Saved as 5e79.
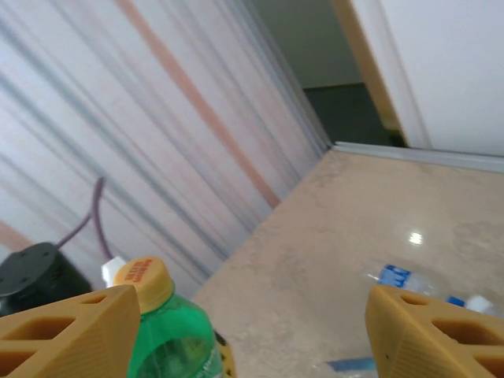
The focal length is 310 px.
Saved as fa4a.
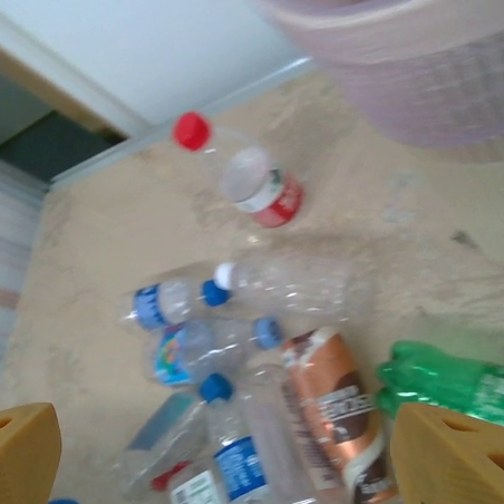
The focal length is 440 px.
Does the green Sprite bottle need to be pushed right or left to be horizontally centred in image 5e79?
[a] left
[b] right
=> b
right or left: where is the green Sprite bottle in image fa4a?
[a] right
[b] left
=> a
